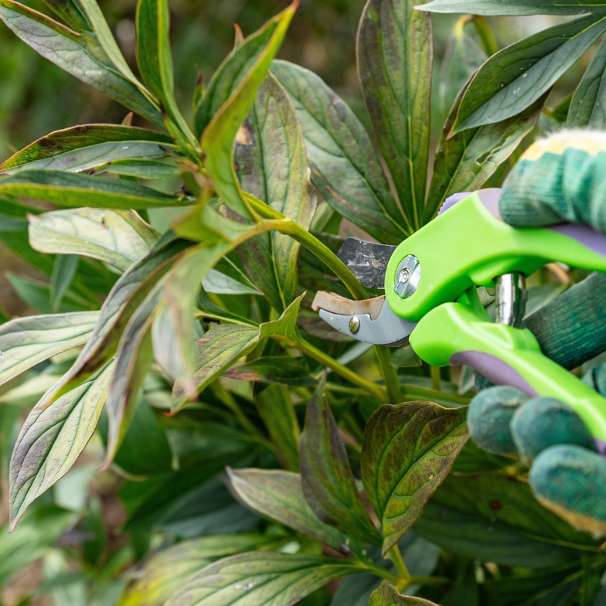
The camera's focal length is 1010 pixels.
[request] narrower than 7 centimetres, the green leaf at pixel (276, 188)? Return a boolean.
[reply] true
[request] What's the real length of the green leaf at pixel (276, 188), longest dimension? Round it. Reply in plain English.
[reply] 12 centimetres or so.
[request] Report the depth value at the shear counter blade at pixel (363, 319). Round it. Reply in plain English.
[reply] I'd estimate 49 centimetres.
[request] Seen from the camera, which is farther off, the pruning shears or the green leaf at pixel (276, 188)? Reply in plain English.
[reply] Farther: the green leaf
